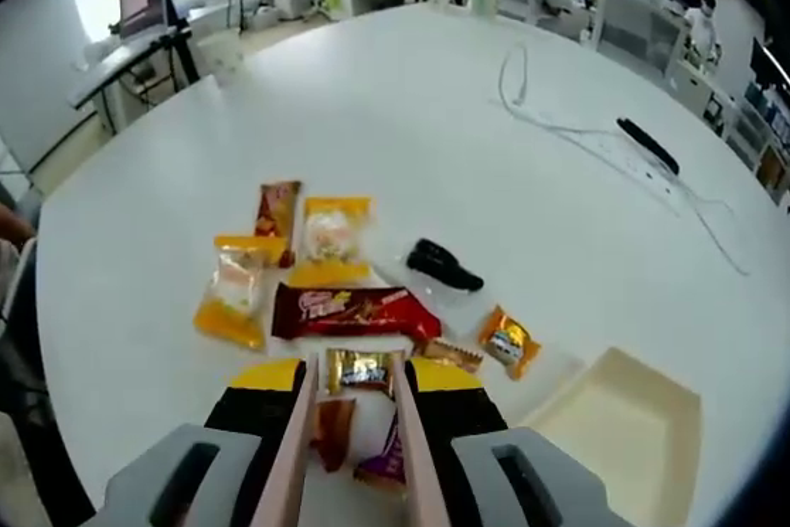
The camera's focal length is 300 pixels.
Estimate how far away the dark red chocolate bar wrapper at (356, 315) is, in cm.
17.3
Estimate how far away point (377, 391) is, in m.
0.144
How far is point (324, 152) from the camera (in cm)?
27.4
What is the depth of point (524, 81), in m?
0.355
